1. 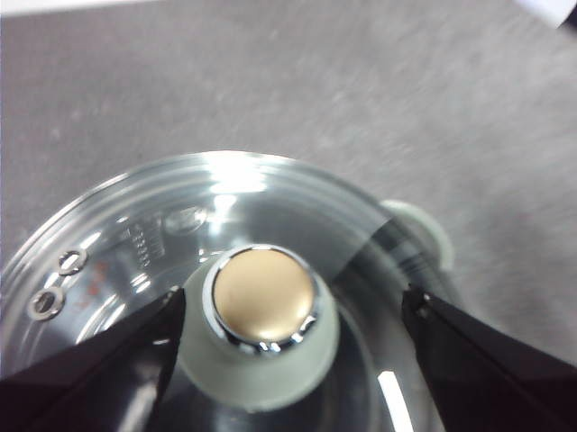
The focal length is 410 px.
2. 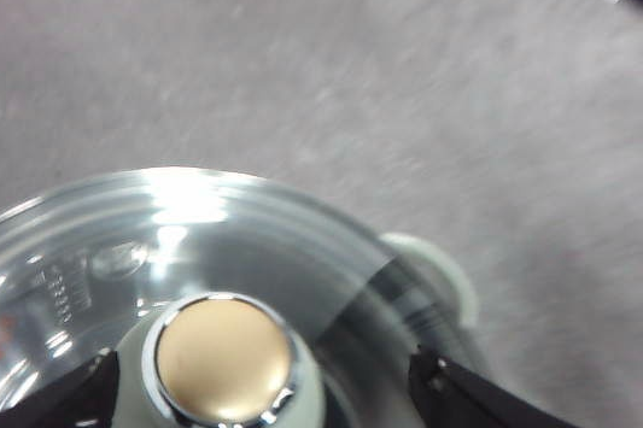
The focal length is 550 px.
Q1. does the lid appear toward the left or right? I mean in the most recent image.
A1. Left

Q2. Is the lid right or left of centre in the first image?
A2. Left

